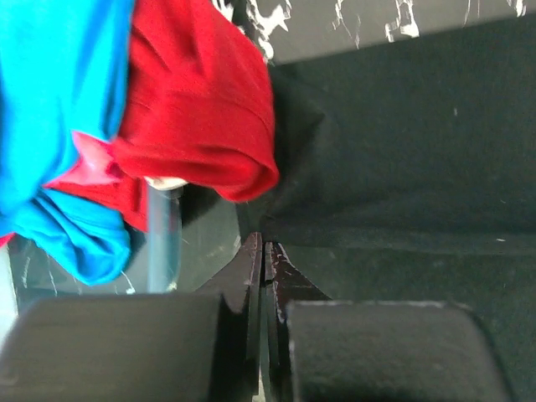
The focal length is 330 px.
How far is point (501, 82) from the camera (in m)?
0.186
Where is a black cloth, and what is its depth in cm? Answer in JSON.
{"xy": [406, 138], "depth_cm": 20.0}
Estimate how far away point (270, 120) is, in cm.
16.3
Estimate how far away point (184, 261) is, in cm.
23.9
